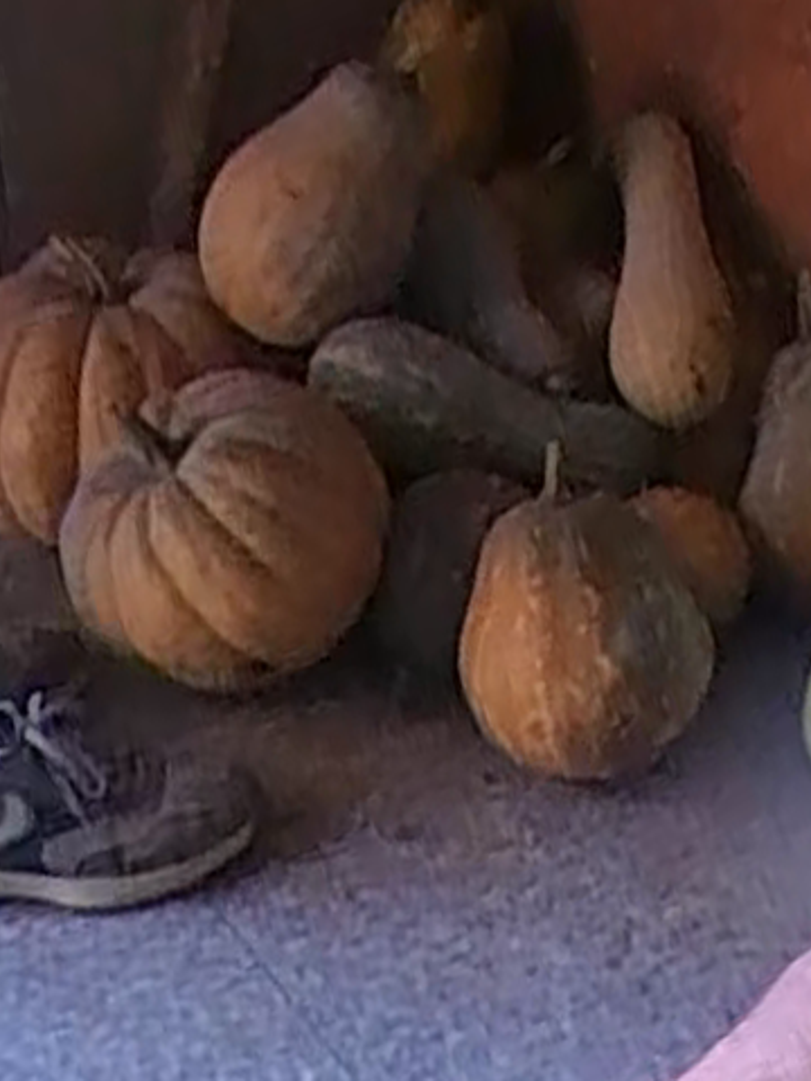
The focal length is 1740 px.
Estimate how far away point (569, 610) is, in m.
1.019
